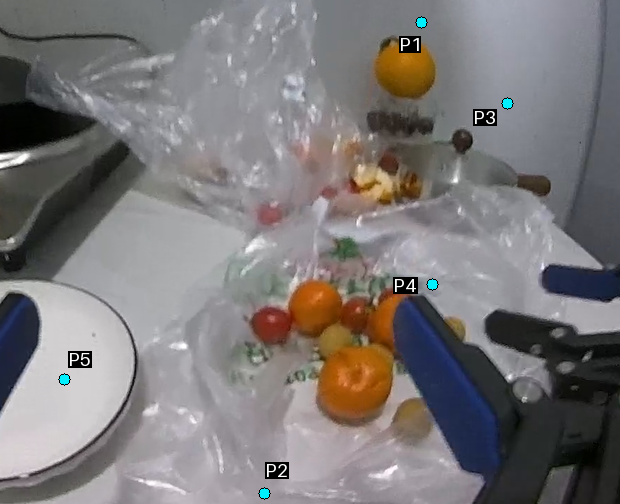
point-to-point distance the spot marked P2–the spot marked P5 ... 14 centimetres
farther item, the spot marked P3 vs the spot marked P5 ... the spot marked P3
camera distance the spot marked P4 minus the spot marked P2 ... 17 centimetres
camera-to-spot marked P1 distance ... 67 centimetres
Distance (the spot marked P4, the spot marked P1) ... 53 centimetres
